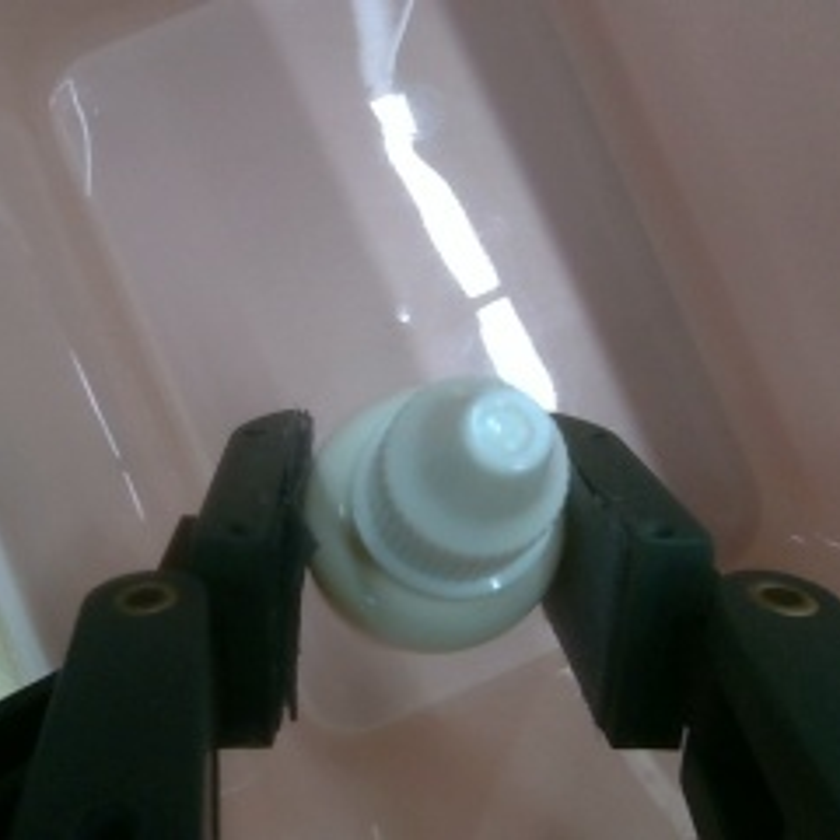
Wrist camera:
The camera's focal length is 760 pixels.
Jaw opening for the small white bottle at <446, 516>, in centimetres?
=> I'd put it at 2.8 cm.
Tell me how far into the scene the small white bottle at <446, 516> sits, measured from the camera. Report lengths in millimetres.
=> Looks like 75 mm.
